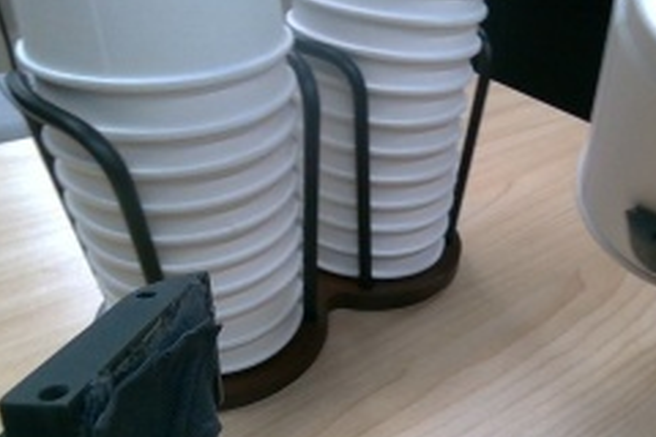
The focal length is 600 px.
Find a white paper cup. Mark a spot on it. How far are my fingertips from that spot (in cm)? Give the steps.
Where the fingertips would meet: pixel (462, 331), depth ≈ 11.4 cm
White paper cup: pixel (116, 20), depth ≈ 16.1 cm
Forward = object depth − fingertip depth = 16.1 − 11.4 = 4.7 cm
Right of the fingertips ≈ -9.0 cm
Down from the fingertips ≈ -8.2 cm
Straight-line distance = √(forward² + right² + down²) = √(4.7² + (-9.0)² + (-8.2)²) = 13.1 cm
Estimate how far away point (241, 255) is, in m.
0.220
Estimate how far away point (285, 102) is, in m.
0.206
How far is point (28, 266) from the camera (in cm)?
31.9
